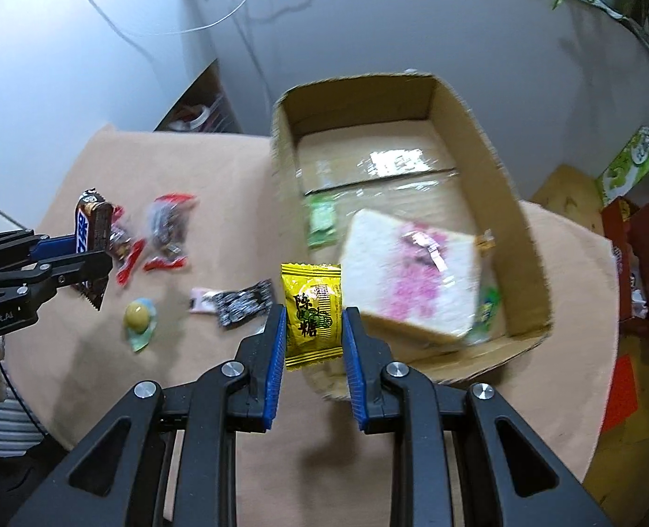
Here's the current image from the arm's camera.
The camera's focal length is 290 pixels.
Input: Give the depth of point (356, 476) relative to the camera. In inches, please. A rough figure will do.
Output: 7 in.
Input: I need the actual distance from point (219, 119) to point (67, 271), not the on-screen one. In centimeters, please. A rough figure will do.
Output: 78 cm.
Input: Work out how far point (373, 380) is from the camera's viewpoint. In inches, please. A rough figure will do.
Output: 3 in.
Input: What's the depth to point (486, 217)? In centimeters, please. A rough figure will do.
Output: 21 cm.
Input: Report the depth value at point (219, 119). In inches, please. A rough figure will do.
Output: 29 in.
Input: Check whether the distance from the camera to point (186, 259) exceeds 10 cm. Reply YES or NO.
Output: YES.
